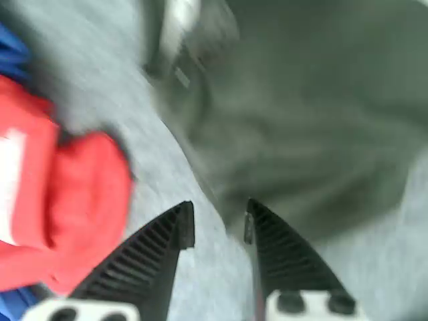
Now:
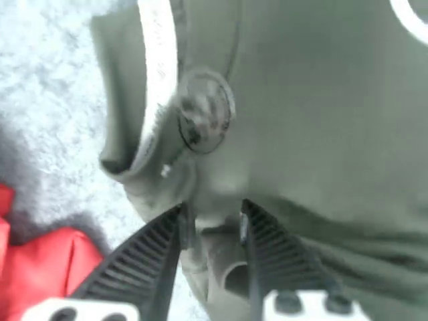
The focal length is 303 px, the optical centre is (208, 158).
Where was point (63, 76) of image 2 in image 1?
out of view
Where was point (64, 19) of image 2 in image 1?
out of view
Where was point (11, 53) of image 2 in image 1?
out of view
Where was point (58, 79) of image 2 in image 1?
out of view
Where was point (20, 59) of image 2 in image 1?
out of view
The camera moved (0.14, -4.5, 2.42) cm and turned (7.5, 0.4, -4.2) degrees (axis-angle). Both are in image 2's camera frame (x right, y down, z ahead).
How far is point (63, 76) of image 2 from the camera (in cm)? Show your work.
Match in image 1: out of view, so can't triangulate
Depth: about 11.4 cm
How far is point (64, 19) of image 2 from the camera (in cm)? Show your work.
Match in image 1: out of view, so can't triangulate
Depth: about 10.5 cm
